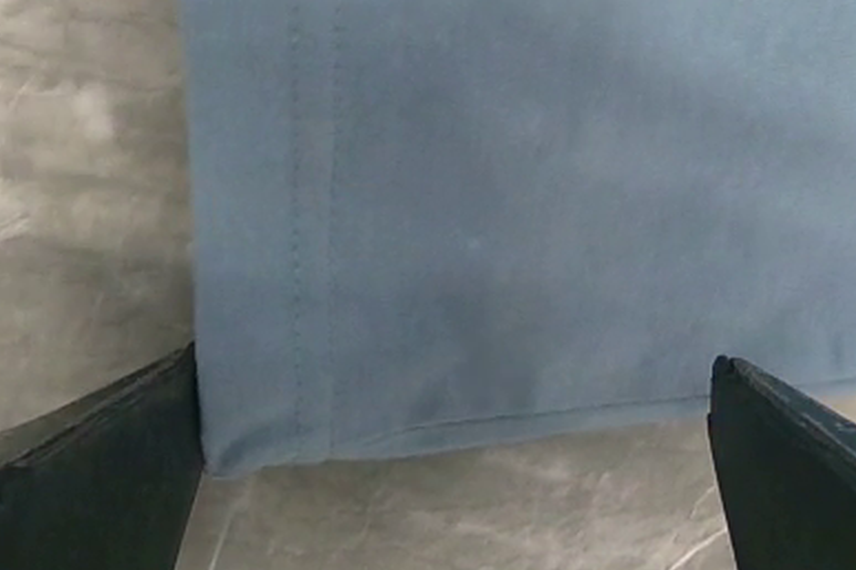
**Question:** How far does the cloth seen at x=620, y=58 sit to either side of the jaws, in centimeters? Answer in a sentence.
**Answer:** Seen from the wrist camera, the cloth seen at x=620, y=58 is offset from the fingertips by 3 cm to the right.

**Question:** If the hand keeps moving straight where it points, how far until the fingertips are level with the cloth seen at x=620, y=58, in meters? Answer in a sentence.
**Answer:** The remaining forward travel before the fingers are even with the cloth seen at x=620, y=58 is 0.04 m.

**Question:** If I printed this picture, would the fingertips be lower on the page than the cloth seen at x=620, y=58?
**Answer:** Yes.

